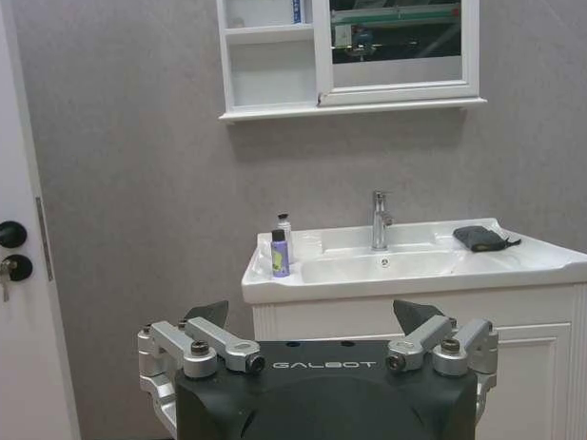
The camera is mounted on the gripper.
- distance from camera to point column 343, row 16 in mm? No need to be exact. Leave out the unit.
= 1085
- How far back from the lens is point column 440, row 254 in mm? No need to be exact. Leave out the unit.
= 1147
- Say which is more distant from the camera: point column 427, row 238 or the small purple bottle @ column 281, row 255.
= point column 427, row 238
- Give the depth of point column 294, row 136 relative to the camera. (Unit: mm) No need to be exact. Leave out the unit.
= 1218
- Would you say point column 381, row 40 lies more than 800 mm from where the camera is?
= Yes
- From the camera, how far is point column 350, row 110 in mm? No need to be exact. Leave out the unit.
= 1096
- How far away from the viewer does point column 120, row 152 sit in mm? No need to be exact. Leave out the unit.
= 1224
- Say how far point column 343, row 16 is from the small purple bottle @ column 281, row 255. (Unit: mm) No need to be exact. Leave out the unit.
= 714
